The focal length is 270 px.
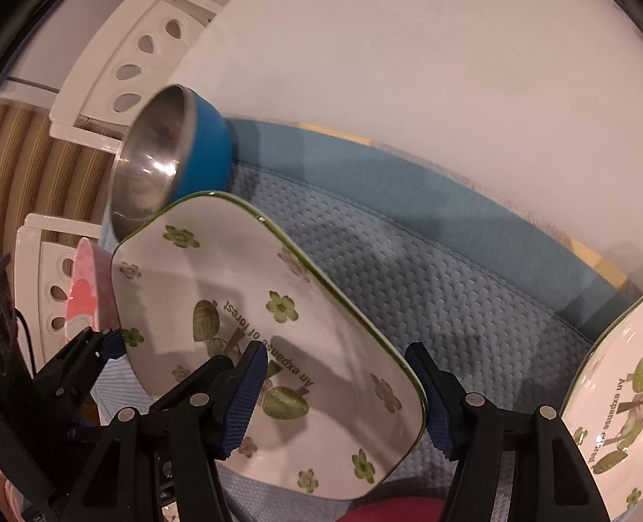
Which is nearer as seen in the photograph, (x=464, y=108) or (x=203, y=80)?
(x=464, y=108)

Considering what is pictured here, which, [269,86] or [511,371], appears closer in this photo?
[511,371]

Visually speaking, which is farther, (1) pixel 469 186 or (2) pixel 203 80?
(2) pixel 203 80

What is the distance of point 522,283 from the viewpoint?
13.3cm

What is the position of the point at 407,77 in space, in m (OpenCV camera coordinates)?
(0.072, -0.159, 0.178)

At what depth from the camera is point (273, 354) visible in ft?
0.431

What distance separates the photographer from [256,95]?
24.1 cm

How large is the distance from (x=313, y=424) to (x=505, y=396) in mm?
128

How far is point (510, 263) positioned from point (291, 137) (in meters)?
0.196

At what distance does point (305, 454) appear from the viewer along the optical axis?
12.0 cm

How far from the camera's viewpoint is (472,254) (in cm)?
14.8

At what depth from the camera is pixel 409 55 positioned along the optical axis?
17.8cm

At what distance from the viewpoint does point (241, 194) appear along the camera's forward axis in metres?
0.224

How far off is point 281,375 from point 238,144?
8.34 inches

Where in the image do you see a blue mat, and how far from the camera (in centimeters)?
(449, 284), 15.2 centimeters

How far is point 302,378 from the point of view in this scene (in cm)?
12.6

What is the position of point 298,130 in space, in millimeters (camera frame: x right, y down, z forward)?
(-21, -113, 210)

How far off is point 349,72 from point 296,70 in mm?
61
